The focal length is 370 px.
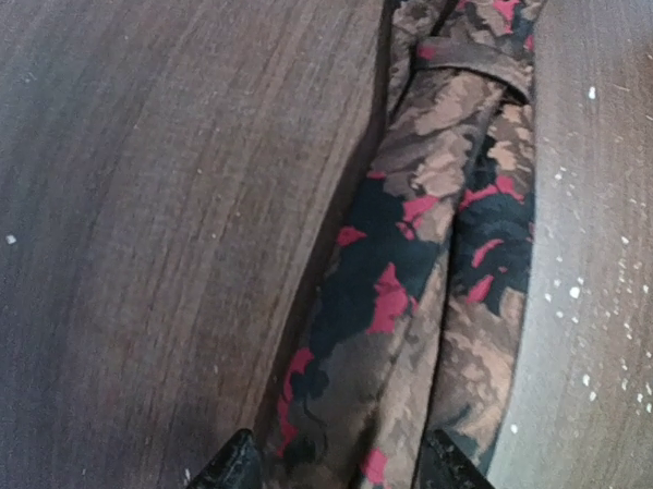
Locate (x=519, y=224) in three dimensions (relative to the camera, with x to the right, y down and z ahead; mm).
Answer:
(71, -8, 122)

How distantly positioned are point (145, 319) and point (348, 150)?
9.1 centimetres

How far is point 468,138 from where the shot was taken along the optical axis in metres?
0.113

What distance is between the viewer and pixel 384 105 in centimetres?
12.9

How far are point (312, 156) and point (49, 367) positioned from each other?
126 mm

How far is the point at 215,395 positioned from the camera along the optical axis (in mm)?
111

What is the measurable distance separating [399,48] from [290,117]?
52mm

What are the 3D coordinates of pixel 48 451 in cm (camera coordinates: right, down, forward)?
(-11.1, 8.0, 10.1)

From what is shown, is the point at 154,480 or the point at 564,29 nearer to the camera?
the point at 154,480

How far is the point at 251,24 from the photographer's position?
0.129 m

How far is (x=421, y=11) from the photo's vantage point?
0.429ft

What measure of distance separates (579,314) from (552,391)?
0.113ft

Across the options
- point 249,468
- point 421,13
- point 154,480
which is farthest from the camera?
point 421,13

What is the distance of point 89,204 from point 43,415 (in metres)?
0.085

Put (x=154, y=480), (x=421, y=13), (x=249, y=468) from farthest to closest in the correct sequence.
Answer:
(x=421, y=13) > (x=154, y=480) > (x=249, y=468)

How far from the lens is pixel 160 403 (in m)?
0.109

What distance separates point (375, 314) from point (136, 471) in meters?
0.105

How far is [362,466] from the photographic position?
0.110 meters

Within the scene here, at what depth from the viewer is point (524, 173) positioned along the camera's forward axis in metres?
0.126

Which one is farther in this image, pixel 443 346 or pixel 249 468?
pixel 443 346

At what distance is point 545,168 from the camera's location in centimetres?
13.4

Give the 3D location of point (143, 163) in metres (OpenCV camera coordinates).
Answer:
(-0.065, -0.029, 0.118)

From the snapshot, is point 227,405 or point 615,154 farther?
point 615,154
